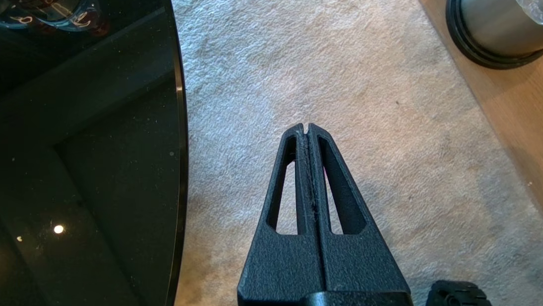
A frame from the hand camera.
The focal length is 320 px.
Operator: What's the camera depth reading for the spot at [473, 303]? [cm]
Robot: 52.9 cm.
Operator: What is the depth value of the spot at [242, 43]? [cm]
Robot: 64.8 cm.
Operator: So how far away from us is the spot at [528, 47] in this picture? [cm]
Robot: 57.2 cm.
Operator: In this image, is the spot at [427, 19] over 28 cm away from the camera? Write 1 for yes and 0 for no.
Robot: 1
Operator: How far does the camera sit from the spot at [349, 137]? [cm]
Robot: 64.0 cm.
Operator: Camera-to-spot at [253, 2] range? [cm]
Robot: 65.0 cm.
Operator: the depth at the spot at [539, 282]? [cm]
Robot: 62.7 cm.
